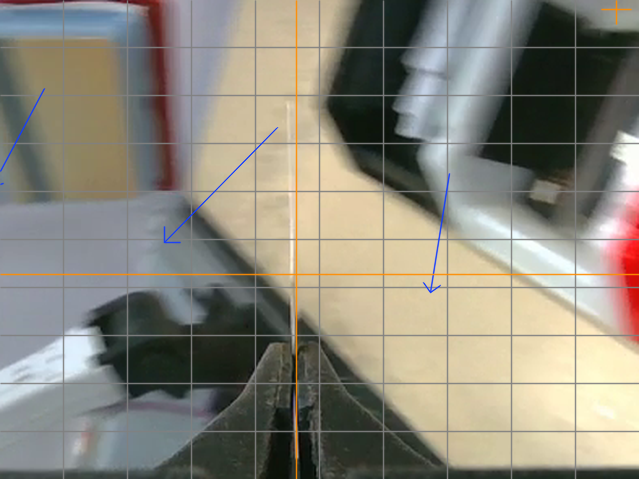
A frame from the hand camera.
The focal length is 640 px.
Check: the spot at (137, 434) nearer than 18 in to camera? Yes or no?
No
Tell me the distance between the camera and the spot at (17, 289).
31.3 in
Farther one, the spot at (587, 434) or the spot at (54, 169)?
The spot at (587, 434)
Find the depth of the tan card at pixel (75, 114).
10.1 in
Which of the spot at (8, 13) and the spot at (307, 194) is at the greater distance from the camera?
The spot at (307, 194)
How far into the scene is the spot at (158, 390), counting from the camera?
22.0 in
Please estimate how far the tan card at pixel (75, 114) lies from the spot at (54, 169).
1.3 in
